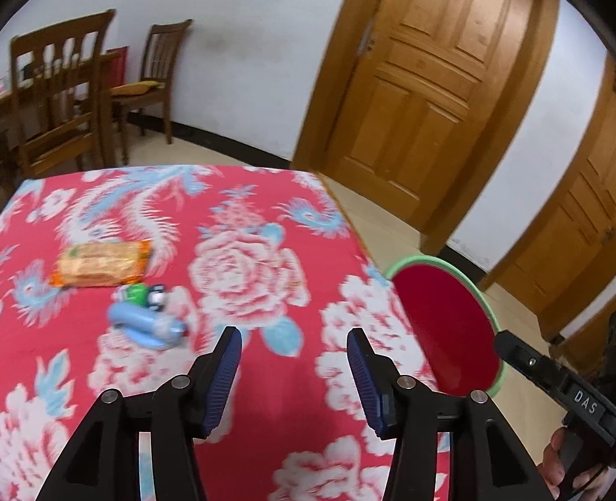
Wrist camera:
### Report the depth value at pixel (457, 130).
I'd estimate 110.8 cm.

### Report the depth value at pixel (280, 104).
I'd estimate 123.1 cm.

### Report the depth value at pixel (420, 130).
I'd estimate 122.0 cm.

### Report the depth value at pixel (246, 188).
I'd estimate 34.4 cm.

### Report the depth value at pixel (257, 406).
I'd estimate 15.6 cm.

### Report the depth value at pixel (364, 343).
I'd estimate 10.3 cm.

